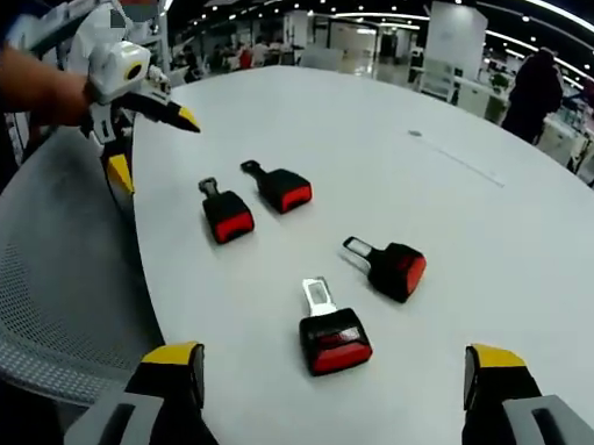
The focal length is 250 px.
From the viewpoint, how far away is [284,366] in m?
0.18

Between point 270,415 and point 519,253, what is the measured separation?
36.4cm

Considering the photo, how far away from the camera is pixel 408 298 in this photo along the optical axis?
21.8cm

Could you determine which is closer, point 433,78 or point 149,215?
point 149,215

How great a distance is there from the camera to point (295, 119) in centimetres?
60.1

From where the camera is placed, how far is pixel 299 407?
0.499 ft

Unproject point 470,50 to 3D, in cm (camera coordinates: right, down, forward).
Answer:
(291.4, -311.5, 273.4)

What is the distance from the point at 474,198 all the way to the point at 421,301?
0.809 ft

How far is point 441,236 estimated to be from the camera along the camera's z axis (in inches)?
10.87

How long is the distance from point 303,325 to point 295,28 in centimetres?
588.8

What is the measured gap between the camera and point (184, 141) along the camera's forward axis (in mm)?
544

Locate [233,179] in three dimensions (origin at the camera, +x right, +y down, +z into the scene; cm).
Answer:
(-10.5, -7.0, 38.9)

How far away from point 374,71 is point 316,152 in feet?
17.19

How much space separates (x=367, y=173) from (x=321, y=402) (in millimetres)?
336

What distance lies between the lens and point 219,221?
27.0cm

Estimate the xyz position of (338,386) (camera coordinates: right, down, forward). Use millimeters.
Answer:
(30, 130, 163)

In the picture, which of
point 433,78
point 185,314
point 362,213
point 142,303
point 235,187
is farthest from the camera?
point 433,78

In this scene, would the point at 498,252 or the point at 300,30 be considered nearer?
the point at 498,252

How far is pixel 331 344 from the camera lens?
16.7 cm

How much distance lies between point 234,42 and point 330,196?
5.41 metres

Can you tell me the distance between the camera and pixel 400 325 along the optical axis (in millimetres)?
197

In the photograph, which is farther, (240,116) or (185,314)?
(240,116)

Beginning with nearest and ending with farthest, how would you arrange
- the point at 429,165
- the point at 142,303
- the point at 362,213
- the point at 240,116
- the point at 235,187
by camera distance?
1. the point at 142,303
2. the point at 362,213
3. the point at 235,187
4. the point at 429,165
5. the point at 240,116
